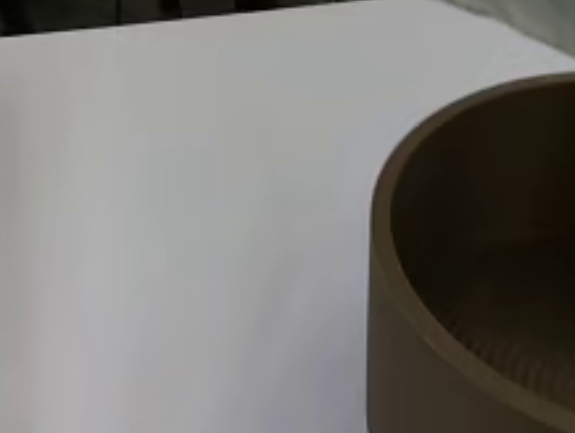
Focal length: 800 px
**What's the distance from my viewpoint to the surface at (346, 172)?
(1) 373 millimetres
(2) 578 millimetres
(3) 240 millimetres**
(2) 578 millimetres

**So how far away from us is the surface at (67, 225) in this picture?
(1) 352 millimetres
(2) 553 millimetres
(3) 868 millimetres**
(2) 553 millimetres

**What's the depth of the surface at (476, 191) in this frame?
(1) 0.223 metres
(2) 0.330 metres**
(2) 0.330 metres

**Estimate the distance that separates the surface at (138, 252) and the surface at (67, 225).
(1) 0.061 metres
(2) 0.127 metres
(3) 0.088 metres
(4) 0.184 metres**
(1) 0.061 metres

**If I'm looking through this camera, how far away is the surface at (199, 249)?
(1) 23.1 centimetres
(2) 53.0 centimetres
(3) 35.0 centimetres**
(2) 53.0 centimetres

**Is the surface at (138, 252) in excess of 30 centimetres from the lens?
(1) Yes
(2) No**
(1) Yes

